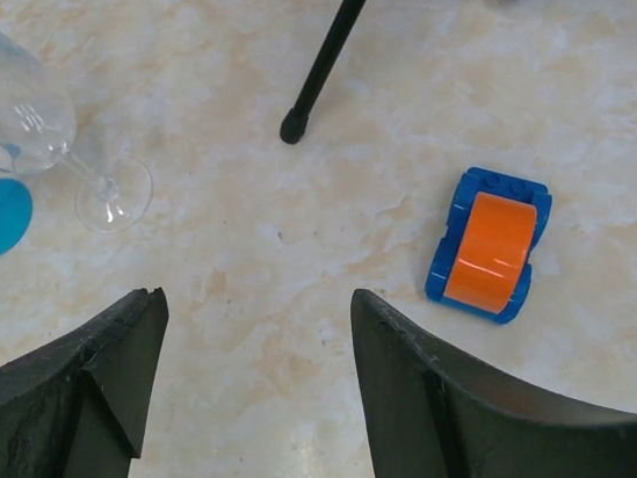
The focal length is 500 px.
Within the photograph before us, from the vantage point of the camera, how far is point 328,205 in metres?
0.371

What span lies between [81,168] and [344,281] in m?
0.234

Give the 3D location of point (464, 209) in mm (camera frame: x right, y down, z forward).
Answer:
(91, -19, 328)

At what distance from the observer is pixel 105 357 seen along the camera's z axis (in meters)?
0.093

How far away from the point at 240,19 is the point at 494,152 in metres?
0.246

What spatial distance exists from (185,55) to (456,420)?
0.431 metres

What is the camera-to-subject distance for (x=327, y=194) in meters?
0.374

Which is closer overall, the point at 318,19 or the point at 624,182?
the point at 624,182

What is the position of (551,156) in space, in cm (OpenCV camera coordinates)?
(15.9, -5.7, 36.2)

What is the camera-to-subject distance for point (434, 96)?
0.388m

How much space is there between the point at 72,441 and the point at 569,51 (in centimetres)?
41.7

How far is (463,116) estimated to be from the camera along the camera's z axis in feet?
1.245

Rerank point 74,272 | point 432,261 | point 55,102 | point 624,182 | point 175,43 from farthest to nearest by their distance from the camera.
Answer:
point 175,43 → point 74,272 → point 624,182 → point 432,261 → point 55,102

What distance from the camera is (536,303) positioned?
33.2cm

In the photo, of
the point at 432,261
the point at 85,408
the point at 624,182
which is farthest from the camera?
the point at 624,182

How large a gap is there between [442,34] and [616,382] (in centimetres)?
27.3

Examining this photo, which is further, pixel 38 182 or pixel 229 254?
pixel 38 182

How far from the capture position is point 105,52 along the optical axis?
0.448m

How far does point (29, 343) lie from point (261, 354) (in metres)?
0.185

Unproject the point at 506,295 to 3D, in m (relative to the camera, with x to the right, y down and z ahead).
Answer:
(0.098, 0.030, 0.276)

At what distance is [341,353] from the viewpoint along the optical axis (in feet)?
1.104

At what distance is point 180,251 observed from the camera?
374mm

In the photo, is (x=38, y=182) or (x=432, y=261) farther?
(x=38, y=182)
